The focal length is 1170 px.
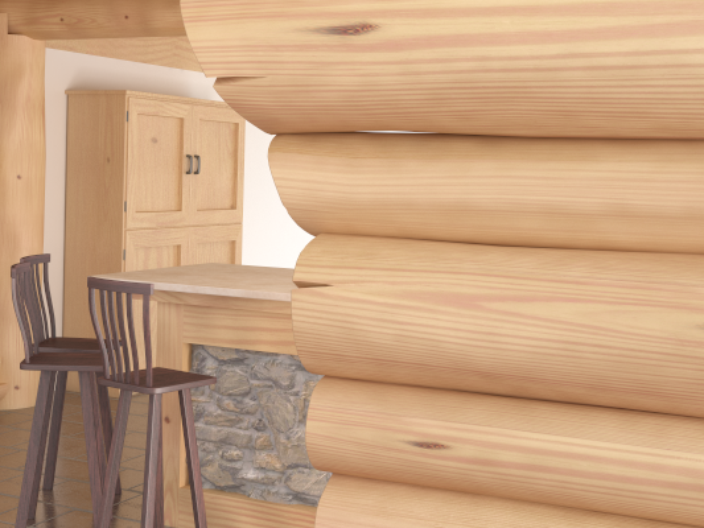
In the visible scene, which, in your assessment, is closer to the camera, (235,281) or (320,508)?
(320,508)

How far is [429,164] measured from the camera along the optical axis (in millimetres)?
3567

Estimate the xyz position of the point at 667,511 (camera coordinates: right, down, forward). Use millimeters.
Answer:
(860, 674, 3254)

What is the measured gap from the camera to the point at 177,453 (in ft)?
19.5

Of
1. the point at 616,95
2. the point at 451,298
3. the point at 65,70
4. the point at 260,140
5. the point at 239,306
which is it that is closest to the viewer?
the point at 616,95

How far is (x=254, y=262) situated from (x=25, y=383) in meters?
3.81

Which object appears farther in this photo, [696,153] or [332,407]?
[332,407]

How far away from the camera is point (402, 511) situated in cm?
358

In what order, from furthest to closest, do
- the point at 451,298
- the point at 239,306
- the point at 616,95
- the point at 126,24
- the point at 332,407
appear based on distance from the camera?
1. the point at 126,24
2. the point at 239,306
3. the point at 332,407
4. the point at 451,298
5. the point at 616,95

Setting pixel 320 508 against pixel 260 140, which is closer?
pixel 320 508

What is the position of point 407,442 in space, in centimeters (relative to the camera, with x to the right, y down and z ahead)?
(17, 53, 354)

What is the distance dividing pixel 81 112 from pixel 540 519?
21.8 feet

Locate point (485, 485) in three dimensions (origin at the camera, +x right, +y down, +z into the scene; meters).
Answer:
(0.39, 0.65, 3.47)

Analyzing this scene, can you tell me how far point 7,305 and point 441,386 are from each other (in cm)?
572

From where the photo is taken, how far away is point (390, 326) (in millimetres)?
3501

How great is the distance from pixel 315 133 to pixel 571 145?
2.82 feet

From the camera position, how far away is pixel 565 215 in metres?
3.39

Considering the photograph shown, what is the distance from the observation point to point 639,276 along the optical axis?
324 cm

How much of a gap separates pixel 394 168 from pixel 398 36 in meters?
0.42

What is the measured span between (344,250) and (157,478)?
242 cm

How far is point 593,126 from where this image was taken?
3.33 meters

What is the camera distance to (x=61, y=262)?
367 inches

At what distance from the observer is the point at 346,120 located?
11.9 ft
